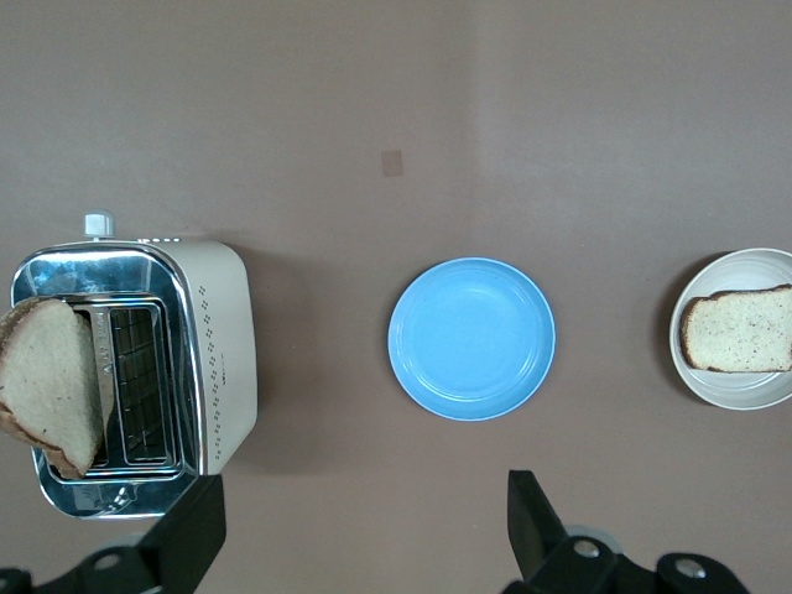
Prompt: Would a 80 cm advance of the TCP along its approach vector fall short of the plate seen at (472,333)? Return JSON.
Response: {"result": false}

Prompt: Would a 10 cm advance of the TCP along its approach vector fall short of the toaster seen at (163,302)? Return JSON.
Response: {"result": true}

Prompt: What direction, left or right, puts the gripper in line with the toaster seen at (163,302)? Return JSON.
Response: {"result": "left"}

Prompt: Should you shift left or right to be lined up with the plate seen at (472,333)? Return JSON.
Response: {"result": "right"}

